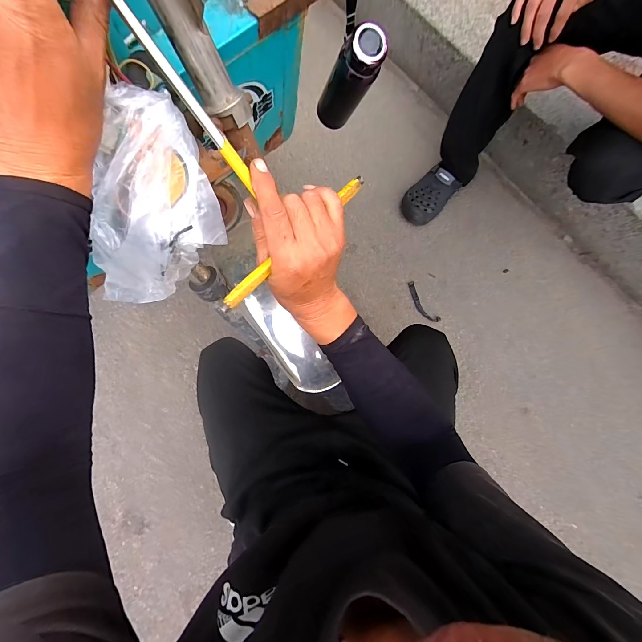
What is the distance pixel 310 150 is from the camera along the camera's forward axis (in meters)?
1.052

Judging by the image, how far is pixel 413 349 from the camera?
704 millimetres

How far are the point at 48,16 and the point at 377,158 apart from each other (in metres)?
0.951

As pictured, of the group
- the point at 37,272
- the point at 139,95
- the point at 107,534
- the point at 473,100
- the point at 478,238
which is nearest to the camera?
the point at 37,272

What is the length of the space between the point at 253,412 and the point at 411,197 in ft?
2.543

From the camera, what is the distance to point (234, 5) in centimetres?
41.0

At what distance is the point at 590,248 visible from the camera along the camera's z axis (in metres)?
0.933

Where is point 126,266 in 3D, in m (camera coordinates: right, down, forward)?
(-0.184, -0.052, 0.295)

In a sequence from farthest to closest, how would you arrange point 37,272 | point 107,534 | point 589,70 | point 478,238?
point 478,238, point 107,534, point 589,70, point 37,272

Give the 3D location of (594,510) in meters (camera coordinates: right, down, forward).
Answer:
(0.755, 0.524, 0.860)

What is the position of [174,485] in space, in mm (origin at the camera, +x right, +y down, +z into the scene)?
(-406, 456, 864)

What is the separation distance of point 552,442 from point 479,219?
0.690 metres

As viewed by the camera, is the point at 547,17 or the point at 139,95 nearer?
the point at 139,95

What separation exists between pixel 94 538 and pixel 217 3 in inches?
23.77

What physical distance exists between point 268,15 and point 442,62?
0.773 meters

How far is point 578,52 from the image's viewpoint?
0.520 metres

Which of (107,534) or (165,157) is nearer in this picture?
(165,157)

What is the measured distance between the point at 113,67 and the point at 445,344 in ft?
2.202

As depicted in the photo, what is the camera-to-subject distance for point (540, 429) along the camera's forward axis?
892mm

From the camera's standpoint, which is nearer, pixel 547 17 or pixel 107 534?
pixel 547 17

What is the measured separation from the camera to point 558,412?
0.898m

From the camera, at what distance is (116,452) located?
85.7 cm

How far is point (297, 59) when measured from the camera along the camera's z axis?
20.84 inches
